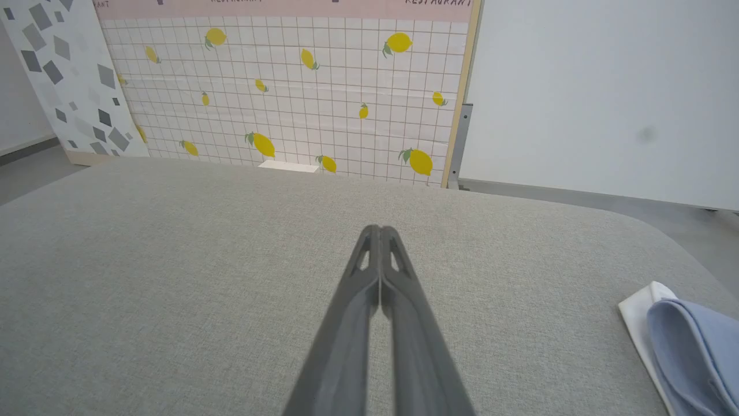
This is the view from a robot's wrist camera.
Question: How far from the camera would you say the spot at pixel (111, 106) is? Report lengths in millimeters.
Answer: around 1134 mm

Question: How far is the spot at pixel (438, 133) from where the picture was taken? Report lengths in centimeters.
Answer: around 93.3 cm

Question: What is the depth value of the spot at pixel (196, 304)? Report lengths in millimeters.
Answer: around 269 mm

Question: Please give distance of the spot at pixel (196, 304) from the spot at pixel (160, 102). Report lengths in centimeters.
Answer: around 115.0 cm

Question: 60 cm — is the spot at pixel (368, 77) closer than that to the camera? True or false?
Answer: false

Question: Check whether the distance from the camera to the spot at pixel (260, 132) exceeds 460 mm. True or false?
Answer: true

